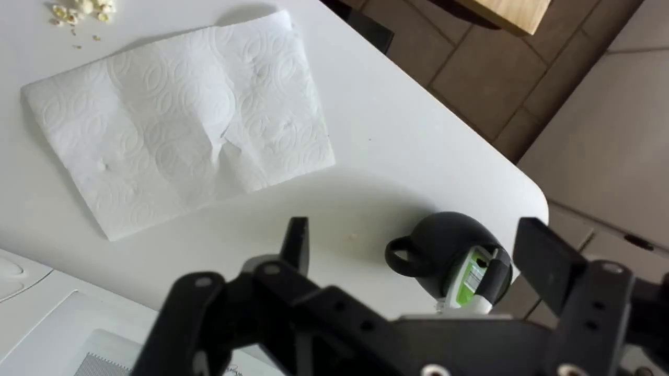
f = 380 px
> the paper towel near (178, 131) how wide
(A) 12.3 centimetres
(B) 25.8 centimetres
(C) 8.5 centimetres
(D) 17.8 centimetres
D
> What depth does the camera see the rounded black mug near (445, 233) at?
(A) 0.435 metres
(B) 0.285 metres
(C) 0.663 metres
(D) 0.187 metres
A
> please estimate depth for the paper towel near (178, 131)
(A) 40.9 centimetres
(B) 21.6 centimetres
A
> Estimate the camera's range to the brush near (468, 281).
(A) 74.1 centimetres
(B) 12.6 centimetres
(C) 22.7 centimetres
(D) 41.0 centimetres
D
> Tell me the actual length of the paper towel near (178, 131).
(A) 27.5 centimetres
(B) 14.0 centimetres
A
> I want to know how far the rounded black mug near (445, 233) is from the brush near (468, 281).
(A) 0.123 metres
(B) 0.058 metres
B
